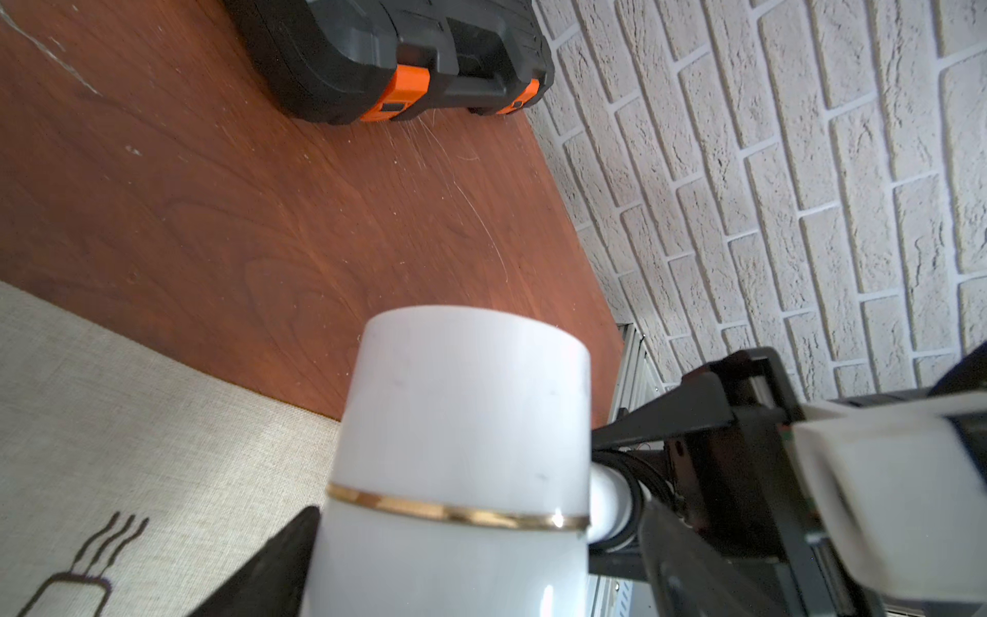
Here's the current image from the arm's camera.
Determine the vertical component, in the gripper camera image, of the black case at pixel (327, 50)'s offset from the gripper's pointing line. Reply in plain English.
12.5 centimeters up relative to the gripper axis.
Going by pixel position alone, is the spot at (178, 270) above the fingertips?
Yes.
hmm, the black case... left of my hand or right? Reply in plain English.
It's left for the black case.
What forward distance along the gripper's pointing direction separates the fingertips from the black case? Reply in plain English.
About 16.9 centimeters along the axis.
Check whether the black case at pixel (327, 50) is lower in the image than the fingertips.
No.
